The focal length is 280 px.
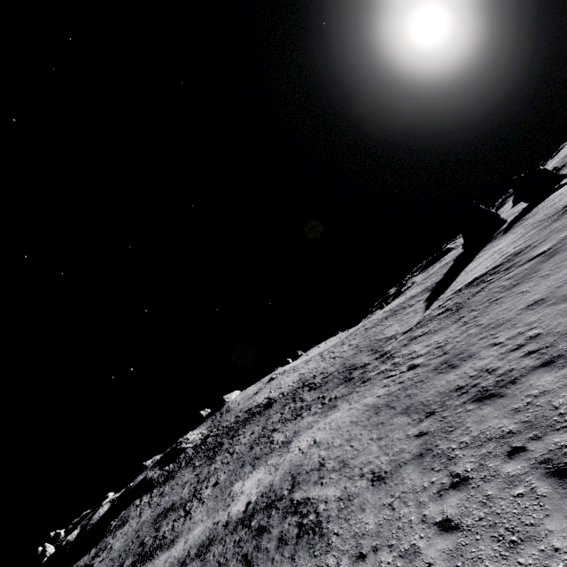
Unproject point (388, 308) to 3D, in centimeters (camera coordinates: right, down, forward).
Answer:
(1927, 463, 5203)

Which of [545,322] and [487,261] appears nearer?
[545,322]

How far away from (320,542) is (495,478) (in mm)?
5474

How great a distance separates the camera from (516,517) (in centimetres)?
442

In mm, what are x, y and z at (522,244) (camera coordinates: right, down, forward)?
(19239, -3177, 22844)

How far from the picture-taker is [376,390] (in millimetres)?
17516

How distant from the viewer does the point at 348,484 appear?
32.3 feet

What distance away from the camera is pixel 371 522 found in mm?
7176

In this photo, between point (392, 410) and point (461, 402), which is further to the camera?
point (392, 410)

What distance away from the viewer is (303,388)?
3700 centimetres

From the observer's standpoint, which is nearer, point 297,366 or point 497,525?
point 497,525

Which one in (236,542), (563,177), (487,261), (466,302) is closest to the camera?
(236,542)

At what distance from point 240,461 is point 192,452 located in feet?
88.8

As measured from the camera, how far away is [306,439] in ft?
63.1

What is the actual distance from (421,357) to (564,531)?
45.1 ft

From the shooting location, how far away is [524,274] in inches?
630

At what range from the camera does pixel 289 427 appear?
2680cm

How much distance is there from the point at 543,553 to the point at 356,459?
27.1 ft

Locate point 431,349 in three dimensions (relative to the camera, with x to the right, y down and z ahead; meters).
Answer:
(8.69, 3.87, 16.61)

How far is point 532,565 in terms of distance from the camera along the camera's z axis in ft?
12.2

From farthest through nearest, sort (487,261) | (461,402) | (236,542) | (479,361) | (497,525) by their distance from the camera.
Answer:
1. (487,261)
2. (236,542)
3. (479,361)
4. (461,402)
5. (497,525)

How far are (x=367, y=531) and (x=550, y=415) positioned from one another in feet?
16.3

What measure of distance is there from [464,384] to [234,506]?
16.3 metres
